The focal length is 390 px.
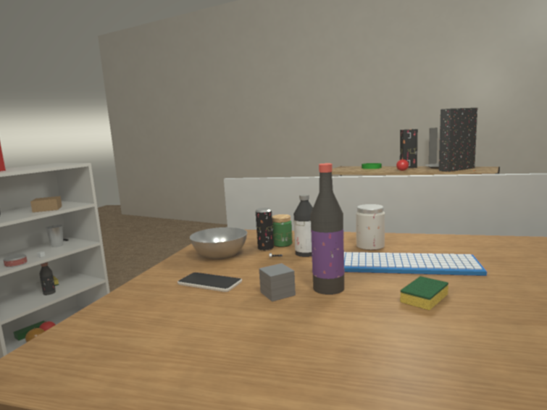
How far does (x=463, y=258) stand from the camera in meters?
1.054

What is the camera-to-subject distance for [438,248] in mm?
1201

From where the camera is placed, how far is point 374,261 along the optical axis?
1075mm

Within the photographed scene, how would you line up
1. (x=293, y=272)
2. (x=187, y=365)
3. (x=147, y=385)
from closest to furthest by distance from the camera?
(x=147, y=385) → (x=187, y=365) → (x=293, y=272)

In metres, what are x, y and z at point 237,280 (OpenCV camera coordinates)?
(-0.093, 0.195, 1.014)

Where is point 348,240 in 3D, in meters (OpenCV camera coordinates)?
(0.256, 0.122, 1.334)

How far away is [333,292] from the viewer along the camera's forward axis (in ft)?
3.007

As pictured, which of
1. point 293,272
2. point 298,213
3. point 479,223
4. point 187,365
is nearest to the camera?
point 187,365

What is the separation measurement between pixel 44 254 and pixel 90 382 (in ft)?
4.645

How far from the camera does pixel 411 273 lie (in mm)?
1012

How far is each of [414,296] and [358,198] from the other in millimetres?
749

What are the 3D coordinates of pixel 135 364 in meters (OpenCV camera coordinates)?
(-0.239, 0.275, 0.683)

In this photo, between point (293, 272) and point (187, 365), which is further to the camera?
point (293, 272)

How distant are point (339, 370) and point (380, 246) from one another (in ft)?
2.096

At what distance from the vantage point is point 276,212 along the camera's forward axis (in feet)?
5.439

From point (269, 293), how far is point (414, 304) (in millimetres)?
316

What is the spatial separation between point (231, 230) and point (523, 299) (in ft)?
2.740

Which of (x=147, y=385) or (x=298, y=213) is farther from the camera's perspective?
(x=298, y=213)

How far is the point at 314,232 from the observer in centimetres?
90.5

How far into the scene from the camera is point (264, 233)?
4.122 ft

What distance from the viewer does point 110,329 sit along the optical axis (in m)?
0.809

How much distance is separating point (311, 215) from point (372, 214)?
35.8cm
